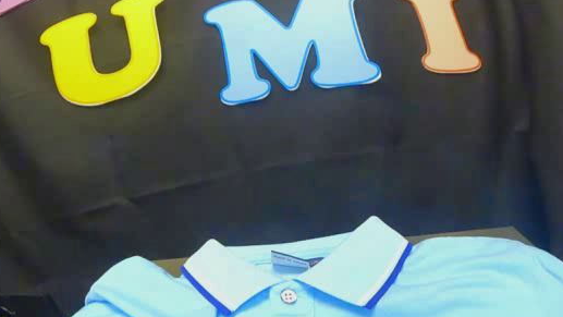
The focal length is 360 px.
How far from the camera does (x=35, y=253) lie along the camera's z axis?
728mm

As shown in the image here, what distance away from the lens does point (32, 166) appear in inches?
28.79

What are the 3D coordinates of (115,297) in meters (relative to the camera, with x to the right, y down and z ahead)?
(-0.119, 0.104, 0.214)

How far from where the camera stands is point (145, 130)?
78.5 centimetres

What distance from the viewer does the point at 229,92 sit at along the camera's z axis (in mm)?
786

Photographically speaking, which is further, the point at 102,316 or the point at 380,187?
the point at 380,187

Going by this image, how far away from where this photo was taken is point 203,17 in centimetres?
75.9

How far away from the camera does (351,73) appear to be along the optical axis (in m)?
0.77

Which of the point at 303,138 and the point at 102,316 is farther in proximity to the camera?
the point at 303,138

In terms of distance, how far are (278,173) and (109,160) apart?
397 millimetres

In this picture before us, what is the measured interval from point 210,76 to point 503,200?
0.80 metres

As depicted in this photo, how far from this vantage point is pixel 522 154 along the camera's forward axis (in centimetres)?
77.3

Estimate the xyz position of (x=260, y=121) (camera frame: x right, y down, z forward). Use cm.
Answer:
(-4.5, -9.6, 79.2)

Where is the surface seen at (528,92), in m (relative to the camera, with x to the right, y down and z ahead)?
(0.602, -0.250, 0.739)

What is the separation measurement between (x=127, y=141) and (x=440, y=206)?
76.5 cm

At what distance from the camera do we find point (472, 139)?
791mm

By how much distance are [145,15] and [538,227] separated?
3.749 feet

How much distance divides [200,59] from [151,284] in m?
0.66

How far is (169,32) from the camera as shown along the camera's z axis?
2.503 feet

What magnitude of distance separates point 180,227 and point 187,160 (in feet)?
0.60
